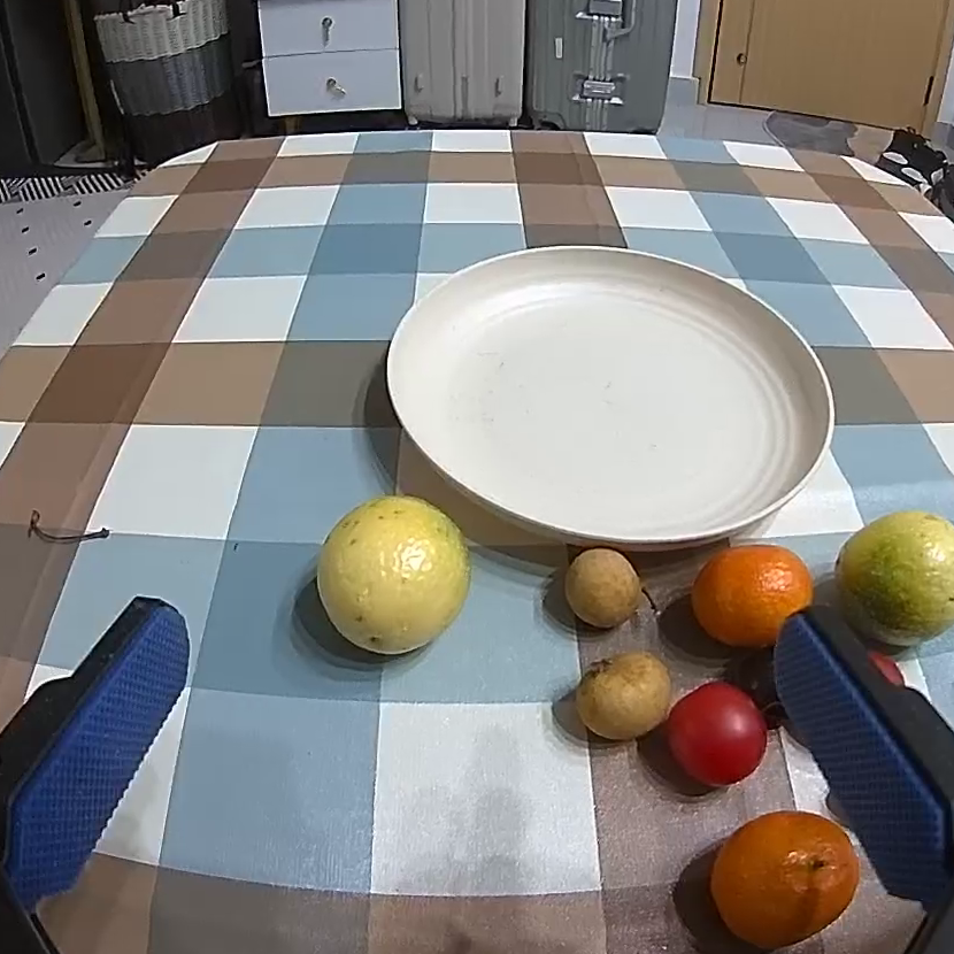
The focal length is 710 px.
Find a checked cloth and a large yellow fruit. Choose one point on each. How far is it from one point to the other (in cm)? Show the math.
Checked cloth: at (270, 429), depth: about 31.1 cm
Large yellow fruit: at (393, 574), depth: about 20.3 cm
Offset across the image: about 7.9 cm
Depth offset = 31.1 - 20.3 = 10.8 cm
Distance = sqrt(offset across the image^2 + depth offset^2) = sqrt(7.9^2 + 10.8^2) = 13.4 cm
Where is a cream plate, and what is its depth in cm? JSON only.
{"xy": [776, 429], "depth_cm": 30.4}
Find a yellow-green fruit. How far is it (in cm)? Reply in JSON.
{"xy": [906, 577], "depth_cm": 19.9}
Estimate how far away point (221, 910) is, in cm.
15.6
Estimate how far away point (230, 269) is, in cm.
41.7
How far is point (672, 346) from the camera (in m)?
0.350
